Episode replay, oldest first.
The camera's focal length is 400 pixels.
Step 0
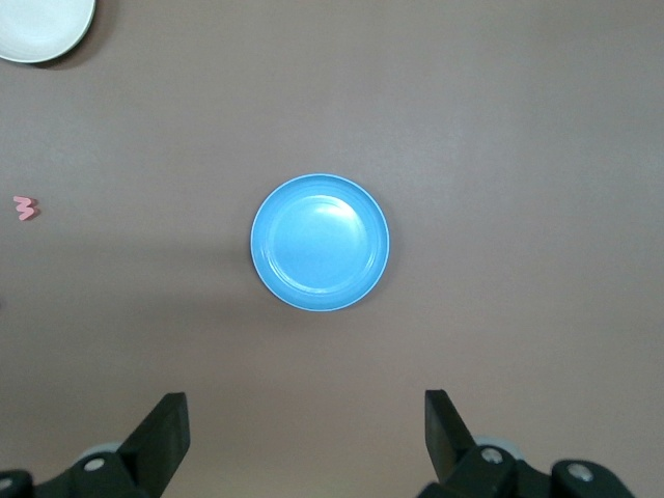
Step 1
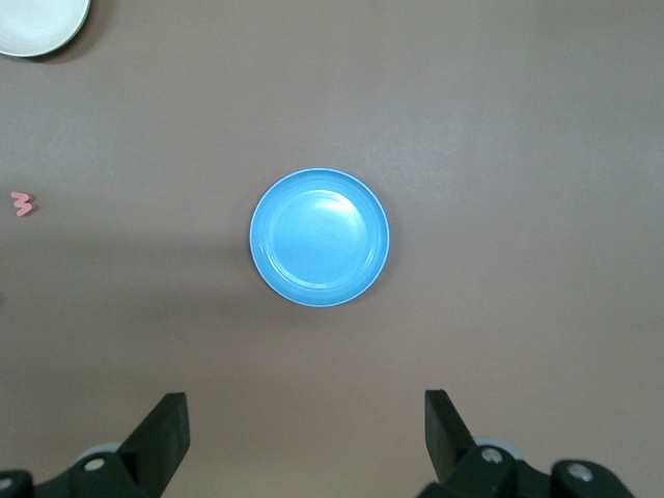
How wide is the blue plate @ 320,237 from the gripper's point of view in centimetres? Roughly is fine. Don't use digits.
Twenty centimetres.
